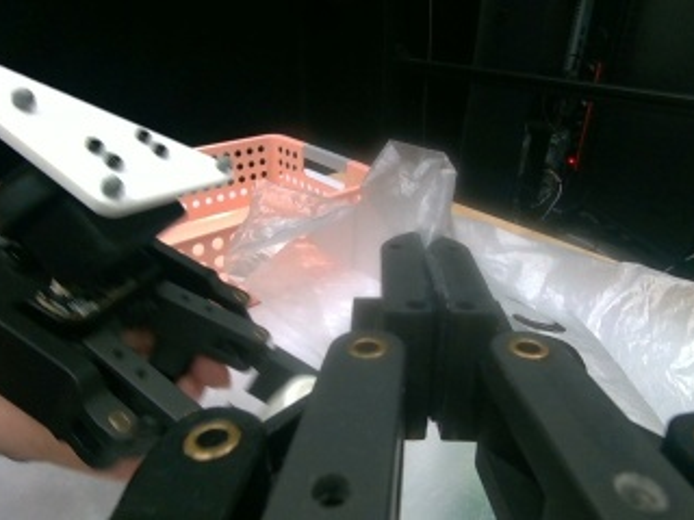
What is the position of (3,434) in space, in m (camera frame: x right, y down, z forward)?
(-0.106, 0.054, 0.154)

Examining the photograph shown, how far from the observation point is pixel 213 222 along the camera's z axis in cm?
54.5

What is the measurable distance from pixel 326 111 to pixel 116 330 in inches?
53.64

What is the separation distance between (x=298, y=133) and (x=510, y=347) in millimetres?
1415

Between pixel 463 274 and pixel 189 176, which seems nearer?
pixel 463 274

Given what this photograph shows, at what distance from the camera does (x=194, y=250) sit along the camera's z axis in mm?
345

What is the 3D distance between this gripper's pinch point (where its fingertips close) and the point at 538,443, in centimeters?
5.8

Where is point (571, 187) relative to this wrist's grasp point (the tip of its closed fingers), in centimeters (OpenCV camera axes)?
(92.0, -31.0, 178.8)

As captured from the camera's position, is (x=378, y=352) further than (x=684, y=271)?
No

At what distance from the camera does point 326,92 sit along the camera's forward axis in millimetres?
1426

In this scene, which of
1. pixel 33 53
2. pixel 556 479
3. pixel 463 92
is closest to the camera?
pixel 556 479

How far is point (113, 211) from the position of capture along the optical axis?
0.139 m

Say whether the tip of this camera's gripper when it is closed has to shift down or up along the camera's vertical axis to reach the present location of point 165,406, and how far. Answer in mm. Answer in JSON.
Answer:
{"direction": "down", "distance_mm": 39}

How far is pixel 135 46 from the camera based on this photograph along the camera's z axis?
105.7 centimetres

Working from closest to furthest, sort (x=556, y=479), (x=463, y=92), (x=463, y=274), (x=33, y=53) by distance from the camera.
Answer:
1. (x=556, y=479)
2. (x=463, y=274)
3. (x=33, y=53)
4. (x=463, y=92)

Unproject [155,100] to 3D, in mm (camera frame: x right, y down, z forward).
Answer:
(-443, -371, 1129)

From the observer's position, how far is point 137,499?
5.1 cm

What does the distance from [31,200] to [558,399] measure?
0.485 feet

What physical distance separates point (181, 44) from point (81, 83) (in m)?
0.238

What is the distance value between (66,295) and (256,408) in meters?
0.164

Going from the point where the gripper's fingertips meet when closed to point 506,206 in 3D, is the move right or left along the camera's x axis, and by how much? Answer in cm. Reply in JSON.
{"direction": "right", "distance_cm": 59.1}

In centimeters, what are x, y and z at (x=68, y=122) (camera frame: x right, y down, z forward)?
(-8.3, -4.1, 14.8)

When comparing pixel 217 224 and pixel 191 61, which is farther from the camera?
pixel 191 61

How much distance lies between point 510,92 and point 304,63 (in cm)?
70.6

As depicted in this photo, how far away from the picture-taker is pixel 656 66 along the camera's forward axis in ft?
5.225

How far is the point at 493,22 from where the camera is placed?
1.427 meters

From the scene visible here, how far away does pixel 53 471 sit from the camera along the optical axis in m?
0.267
